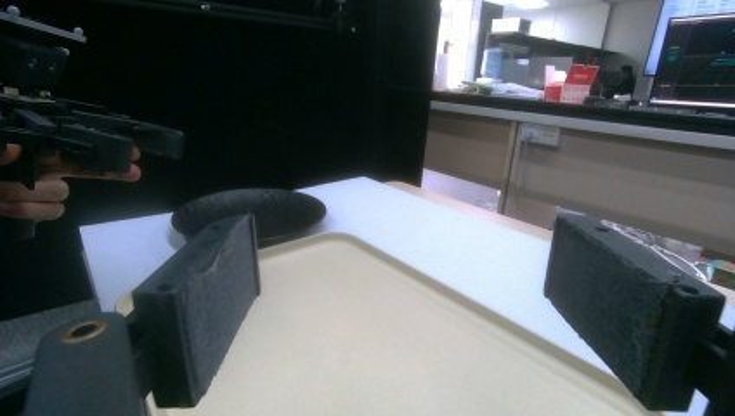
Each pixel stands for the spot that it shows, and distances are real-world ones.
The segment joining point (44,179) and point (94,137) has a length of 0.082 meters.
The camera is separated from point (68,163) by 0.277 meters.
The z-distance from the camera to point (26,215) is 0.265 meters.
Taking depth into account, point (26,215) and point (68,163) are 0.045 meters apart.
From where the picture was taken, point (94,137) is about 0.225 meters away.
